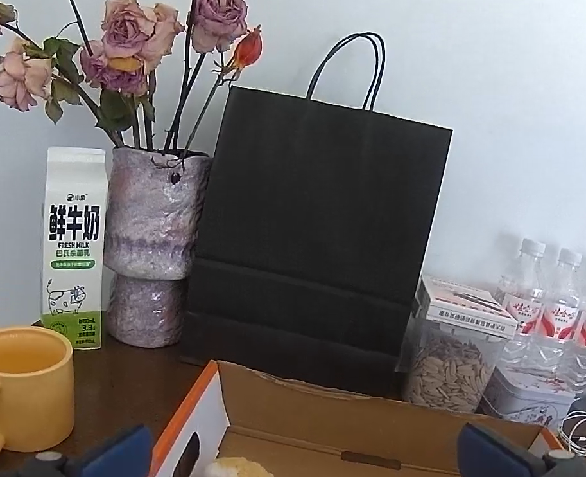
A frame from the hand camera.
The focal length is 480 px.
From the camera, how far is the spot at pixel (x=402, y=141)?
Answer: Close to 0.498 meters.
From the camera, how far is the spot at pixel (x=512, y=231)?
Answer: Close to 0.605 meters.
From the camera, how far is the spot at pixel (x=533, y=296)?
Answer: Close to 0.579 meters.
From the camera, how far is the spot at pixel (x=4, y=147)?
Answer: Close to 0.652 meters.
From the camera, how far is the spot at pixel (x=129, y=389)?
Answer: Close to 0.461 meters.
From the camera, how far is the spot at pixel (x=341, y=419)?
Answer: Close to 0.408 meters.
